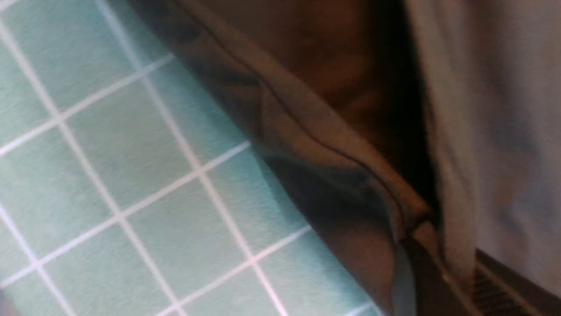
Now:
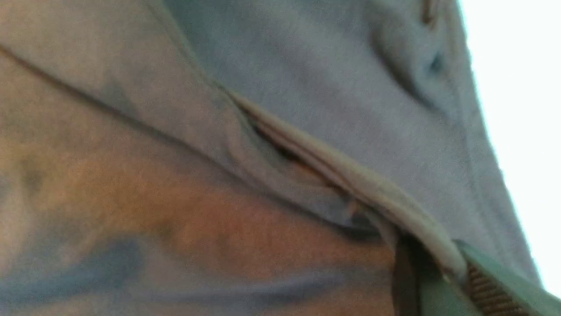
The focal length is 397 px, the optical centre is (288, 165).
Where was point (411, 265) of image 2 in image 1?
on the gripper
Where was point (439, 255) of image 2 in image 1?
on the gripper
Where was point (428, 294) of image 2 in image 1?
on the gripper
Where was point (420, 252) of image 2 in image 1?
on the gripper
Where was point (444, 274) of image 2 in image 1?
on the gripper
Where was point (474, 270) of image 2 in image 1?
on the gripper
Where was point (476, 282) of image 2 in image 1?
on the gripper
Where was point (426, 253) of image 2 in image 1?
on the gripper
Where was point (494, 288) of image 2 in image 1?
on the gripper
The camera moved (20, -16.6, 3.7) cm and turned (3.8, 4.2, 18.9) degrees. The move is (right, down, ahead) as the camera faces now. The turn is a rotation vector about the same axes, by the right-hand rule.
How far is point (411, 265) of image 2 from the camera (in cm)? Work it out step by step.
Match in image 1: it moves with the camera, so can't triangulate
Estimated depth ≈ 9.4 cm
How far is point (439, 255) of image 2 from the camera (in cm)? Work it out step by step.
Match in image 1: it moves with the camera, so can't triangulate
Estimated depth ≈ 9.8 cm
